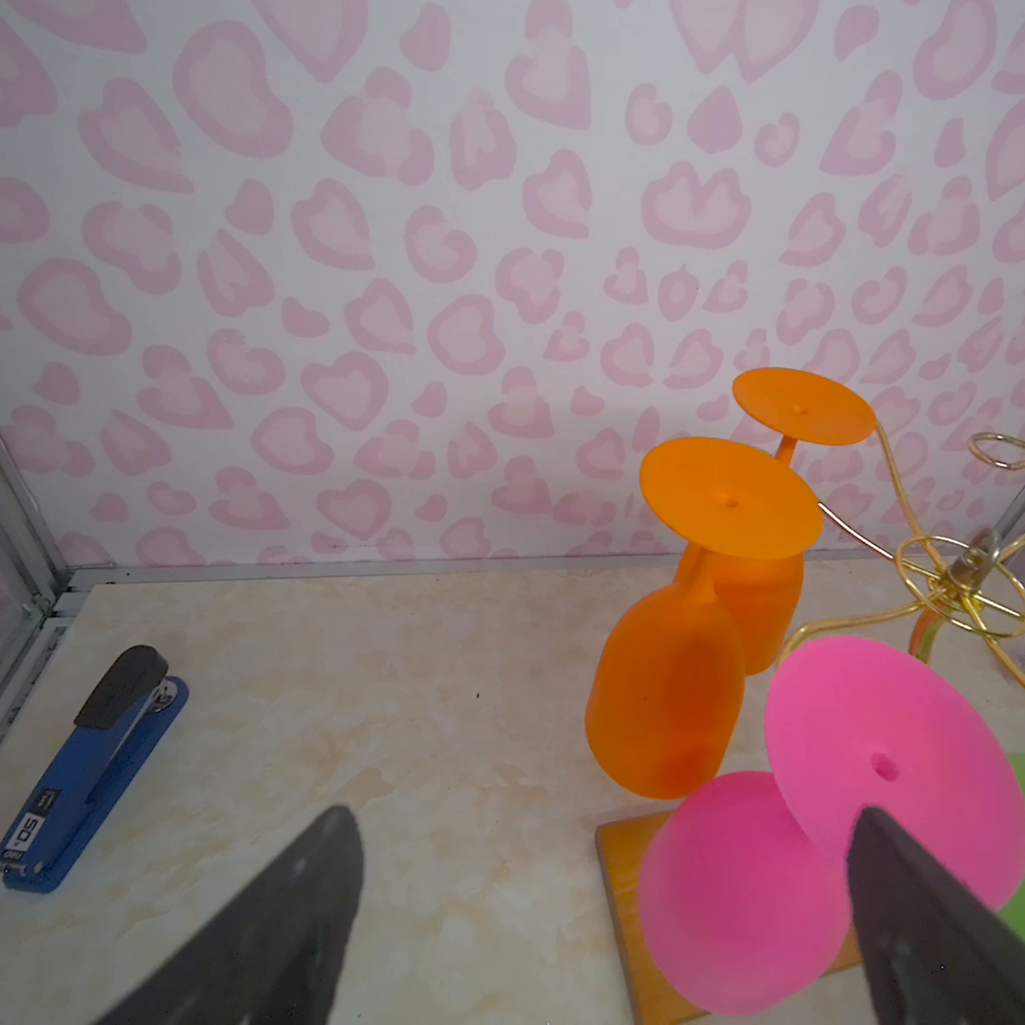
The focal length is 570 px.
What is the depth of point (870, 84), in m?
0.478
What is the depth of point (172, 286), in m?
0.454
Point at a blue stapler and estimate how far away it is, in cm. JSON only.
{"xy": [133, 706], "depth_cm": 42.8}
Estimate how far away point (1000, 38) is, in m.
0.477
